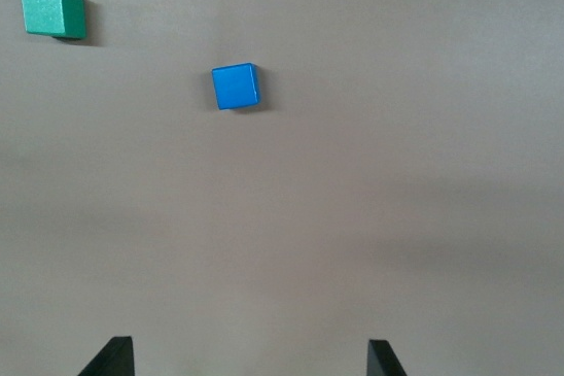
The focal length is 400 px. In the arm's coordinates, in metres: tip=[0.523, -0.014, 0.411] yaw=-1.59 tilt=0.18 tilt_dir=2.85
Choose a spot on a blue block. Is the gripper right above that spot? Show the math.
Blue block: at (236, 80)
Where the gripper would land: (284, 163)
Offset right in the image ~ -0.055 m
Offset up in the image ~ 0.111 m
Image right, in the arm's axes = (cos(yaw), sin(yaw)) = (cos(-1.59), sin(-1.59)) = (-0.019, -1.000)
Image up, in the arm's axes = (-sin(yaw), cos(yaw)) = (1.000, -0.019)
Move = offset right * image right + offset up * image up = -0.055 * (-0.019, -1.000) + 0.111 * (1.000, -0.019) = (0.112, 0.053) m
New position = tip + move = (0.523, -0.014) + (0.112, 0.053) = (0.635, 0.039) m
Length of the move = sqrt(0.112**2 + 0.053**2) = 0.124 m
Lined up (within 0.02 m)? 0.124 >= 0.02, so no
